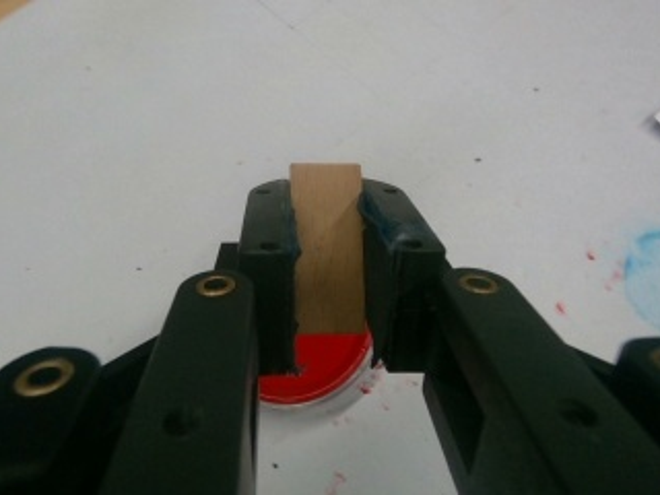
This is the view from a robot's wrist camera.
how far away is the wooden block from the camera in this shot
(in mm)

102 mm.

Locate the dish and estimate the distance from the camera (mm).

(316,372), 185 mm

